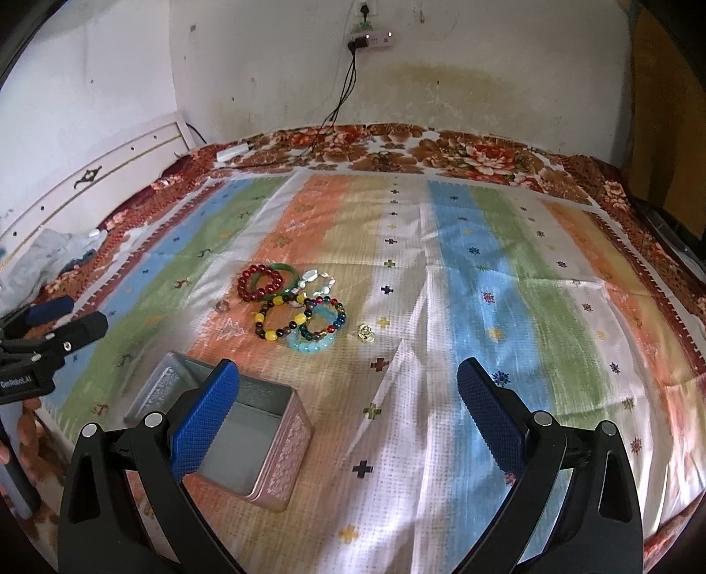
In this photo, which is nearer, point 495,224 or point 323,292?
point 323,292

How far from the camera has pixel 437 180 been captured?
0.673 m

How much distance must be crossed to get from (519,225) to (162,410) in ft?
2.182

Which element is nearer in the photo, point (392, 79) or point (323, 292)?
point (323, 292)

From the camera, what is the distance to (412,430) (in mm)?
210

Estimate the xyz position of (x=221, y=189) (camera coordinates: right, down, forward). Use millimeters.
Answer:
(-394, -299, 710)

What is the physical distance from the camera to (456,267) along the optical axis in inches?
14.97

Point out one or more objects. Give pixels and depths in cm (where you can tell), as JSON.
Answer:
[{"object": "open metal tin", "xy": [229, 423]}, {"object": "striped cloth", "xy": [508, 308], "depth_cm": 31.8}, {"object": "gold flower ring", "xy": [366, 332]}]

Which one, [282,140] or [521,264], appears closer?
[521,264]

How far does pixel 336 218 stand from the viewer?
20.36 inches

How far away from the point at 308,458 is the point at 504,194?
2.410ft

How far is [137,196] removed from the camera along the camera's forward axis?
2.429 ft

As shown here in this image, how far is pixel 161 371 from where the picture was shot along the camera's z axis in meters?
0.198

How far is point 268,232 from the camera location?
497 mm

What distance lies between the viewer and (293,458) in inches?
6.86

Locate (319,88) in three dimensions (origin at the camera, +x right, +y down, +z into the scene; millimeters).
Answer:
(-127, -783, 846)

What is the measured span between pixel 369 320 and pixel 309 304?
0.073m

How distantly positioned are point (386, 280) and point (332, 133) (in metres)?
0.821
